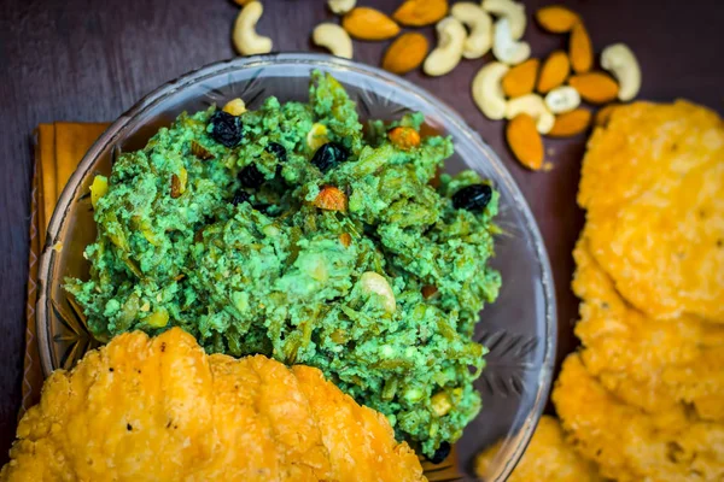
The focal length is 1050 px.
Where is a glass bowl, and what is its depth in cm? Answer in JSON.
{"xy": [381, 100], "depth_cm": 38.5}
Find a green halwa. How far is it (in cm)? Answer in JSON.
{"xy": [305, 257], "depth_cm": 32.1}
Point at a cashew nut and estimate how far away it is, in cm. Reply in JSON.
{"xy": [445, 47], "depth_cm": 42.8}
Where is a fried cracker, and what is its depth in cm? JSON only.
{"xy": [660, 207], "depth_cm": 41.8}
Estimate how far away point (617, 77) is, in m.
0.443
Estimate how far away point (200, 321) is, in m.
0.332
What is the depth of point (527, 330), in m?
0.395
